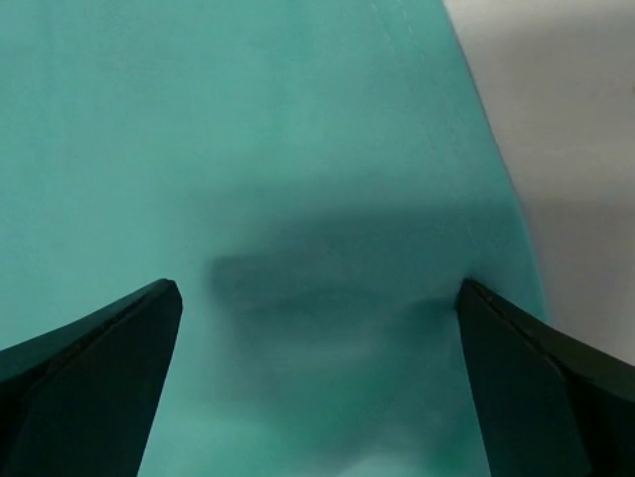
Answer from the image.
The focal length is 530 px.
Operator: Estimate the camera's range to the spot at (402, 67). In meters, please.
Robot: Approximately 0.130m
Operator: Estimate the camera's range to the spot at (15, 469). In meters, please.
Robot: Approximately 0.077m
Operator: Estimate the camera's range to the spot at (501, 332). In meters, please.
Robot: Approximately 0.112m
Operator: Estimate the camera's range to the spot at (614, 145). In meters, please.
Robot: Approximately 0.124m
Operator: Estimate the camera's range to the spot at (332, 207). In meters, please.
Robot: Approximately 0.149m
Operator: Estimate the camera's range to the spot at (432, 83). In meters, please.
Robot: Approximately 0.129m
